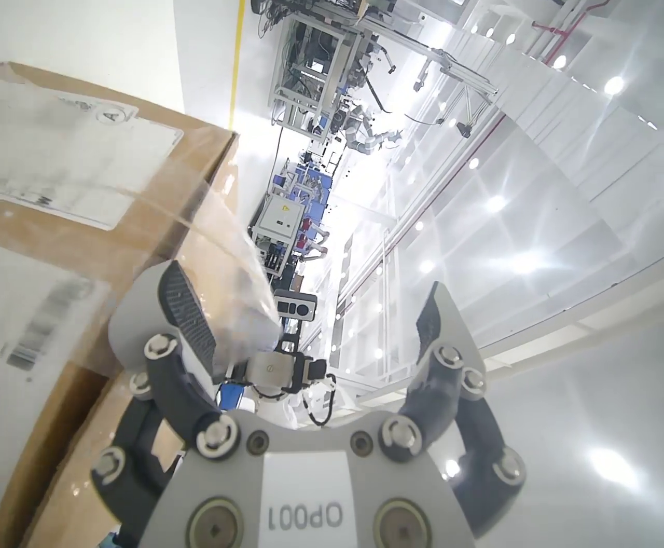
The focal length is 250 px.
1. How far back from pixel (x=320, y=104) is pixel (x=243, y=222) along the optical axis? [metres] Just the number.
1.11
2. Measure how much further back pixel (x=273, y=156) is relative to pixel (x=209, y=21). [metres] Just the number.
3.34
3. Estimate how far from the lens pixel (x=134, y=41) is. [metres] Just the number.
0.23
